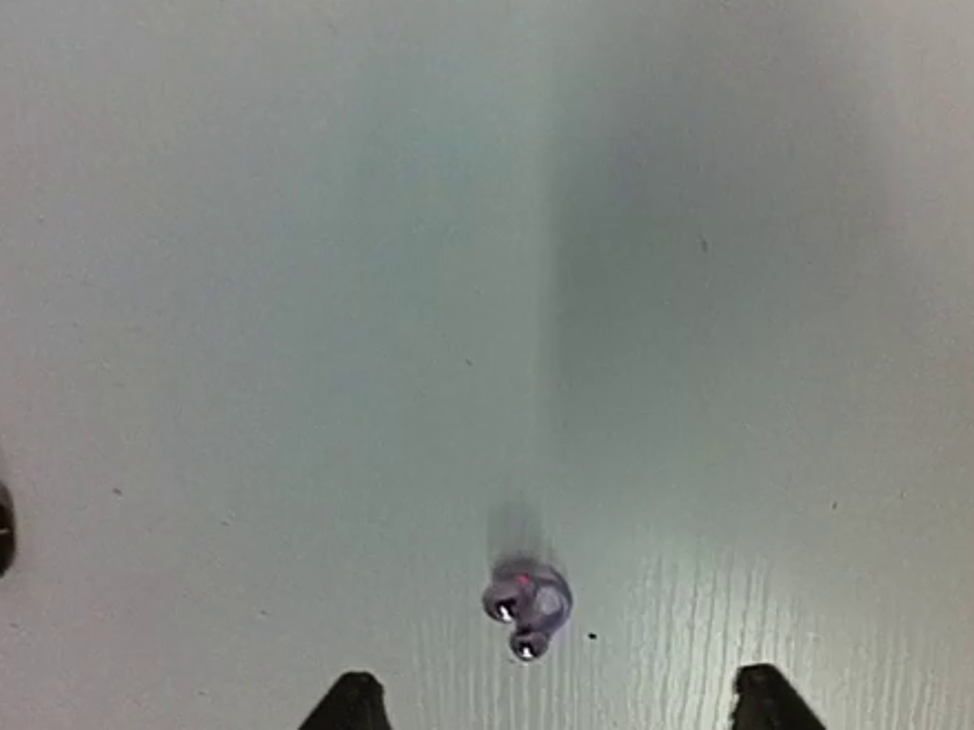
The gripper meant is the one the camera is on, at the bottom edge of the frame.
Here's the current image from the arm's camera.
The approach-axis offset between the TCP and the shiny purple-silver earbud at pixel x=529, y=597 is 11.2 centimeters.
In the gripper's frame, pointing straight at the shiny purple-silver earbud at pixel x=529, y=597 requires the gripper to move down.
